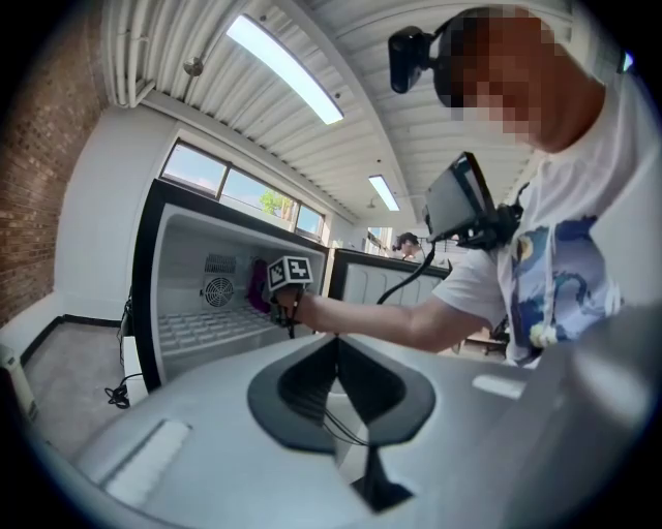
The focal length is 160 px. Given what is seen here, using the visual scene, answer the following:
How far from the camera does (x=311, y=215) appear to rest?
11.980 feet

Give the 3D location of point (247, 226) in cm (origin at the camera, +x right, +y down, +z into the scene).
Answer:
(-12.2, -4.7, 20.0)

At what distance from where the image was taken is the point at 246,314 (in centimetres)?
34.9

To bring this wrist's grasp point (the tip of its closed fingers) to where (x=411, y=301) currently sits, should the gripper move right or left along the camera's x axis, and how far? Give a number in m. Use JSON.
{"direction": "right", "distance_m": 0.221}

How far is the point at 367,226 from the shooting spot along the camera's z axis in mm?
4117

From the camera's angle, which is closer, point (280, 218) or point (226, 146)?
point (226, 146)

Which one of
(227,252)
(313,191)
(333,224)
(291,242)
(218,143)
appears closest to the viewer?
(291,242)

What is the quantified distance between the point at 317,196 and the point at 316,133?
1.557 m

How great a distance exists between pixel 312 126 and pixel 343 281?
2.063 m

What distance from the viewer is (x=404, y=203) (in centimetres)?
285.0

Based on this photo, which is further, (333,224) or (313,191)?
(333,224)

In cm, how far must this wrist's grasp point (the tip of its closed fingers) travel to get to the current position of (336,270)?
28.9

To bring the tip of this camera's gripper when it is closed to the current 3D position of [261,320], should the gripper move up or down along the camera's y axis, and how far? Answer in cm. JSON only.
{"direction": "down", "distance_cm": 9.0}

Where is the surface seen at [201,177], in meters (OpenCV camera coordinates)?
(-1.916, -1.201, 1.678)

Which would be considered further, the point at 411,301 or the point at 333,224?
the point at 333,224

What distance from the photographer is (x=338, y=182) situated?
9.328ft

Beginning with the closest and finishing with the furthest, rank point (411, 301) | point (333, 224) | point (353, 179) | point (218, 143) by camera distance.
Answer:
point (411, 301) → point (218, 143) → point (353, 179) → point (333, 224)

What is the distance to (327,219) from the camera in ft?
12.674

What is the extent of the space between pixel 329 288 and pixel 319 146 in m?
2.263

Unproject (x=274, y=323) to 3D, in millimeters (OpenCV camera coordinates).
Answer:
(-141, 151, 340)

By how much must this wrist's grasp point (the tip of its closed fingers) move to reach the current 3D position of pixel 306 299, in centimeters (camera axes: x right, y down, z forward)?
(-6.5, 2.8, 20.7)

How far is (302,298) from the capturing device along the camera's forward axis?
1.057 feet

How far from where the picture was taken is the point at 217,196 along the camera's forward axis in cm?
190.3

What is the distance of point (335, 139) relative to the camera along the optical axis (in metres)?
1.737

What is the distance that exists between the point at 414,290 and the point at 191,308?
0.590 metres

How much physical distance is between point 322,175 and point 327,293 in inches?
110.83

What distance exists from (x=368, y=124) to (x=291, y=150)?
1.232 m
